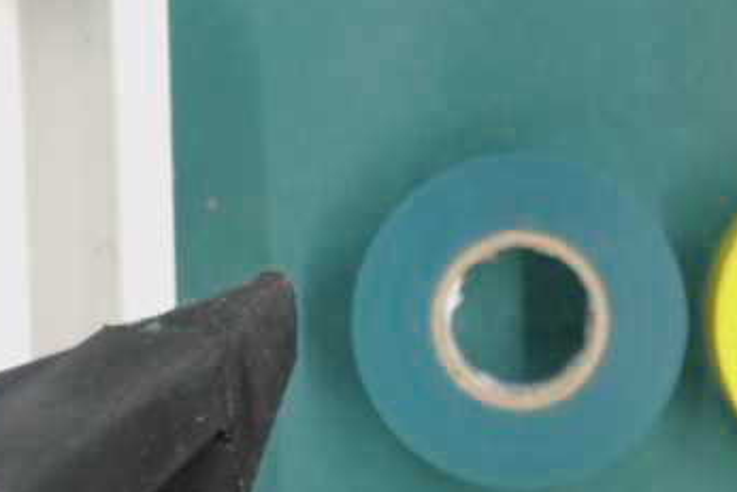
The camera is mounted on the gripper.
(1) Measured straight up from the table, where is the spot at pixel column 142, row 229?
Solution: Its height is 4.1 centimeters.
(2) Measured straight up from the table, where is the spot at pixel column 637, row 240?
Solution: It's 2.1 centimeters up.
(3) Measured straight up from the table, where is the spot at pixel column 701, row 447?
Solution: Its height is 0.0 centimeters.
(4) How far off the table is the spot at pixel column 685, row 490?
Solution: It's 0.0 centimeters up.
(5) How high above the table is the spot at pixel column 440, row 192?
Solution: Its height is 1.9 centimeters.
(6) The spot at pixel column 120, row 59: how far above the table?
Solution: Its height is 4.2 centimeters.
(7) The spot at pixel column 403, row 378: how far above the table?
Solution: It's 1.9 centimeters up.
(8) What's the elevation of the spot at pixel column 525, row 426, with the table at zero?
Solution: It's 2.0 centimeters up.
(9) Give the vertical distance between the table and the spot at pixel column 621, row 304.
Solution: Its height is 2.1 centimeters.
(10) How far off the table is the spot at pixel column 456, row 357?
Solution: It's 1.7 centimeters up.
